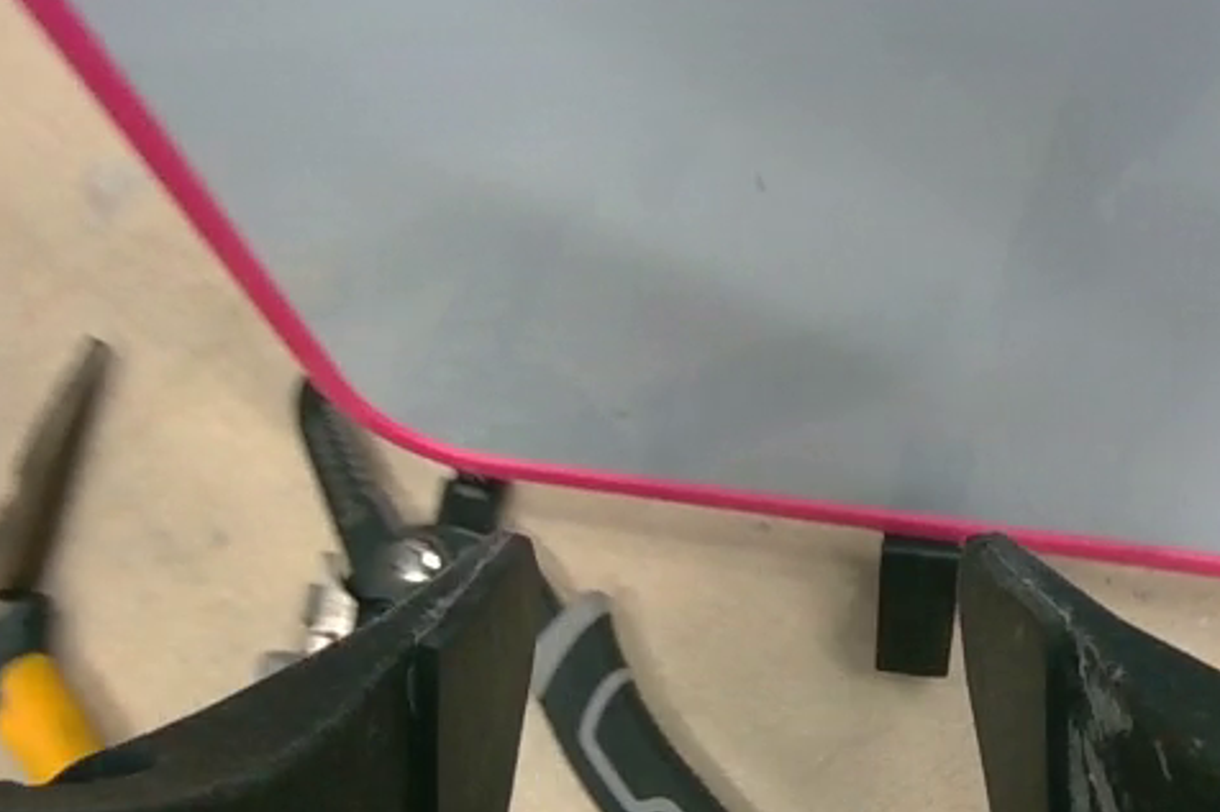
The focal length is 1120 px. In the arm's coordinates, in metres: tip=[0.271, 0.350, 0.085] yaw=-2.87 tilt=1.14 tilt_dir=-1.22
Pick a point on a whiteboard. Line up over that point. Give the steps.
Whiteboard: pixel (936, 116)
Spot straight below the gripper: (813, 686)
Offset right in the image: about 0.029 m
Offset up in the image: about 0.045 m
Image right, in the arm's axes = (cos(yaw), sin(yaw)) = (cos(-2.87), sin(-2.87)) = (-0.963, -0.268)
Image up, in the arm's axes = (-sin(yaw), cos(yaw)) = (0.268, -0.963)
Move = offset right * image right + offset up * image up = 0.029 * (-0.963, -0.268) + 0.045 * (0.268, -0.963) = (-0.016, -0.051) m
Target = tip + move = (0.271, 0.350) + (-0.016, -0.051) = (0.255, 0.299) m
Length of the move = sqrt((-0.016)^2 + (-0.051)^2) = 0.053 m
Lined up to begin with (within 0.02 m)? 0.053 >= 0.02, so no
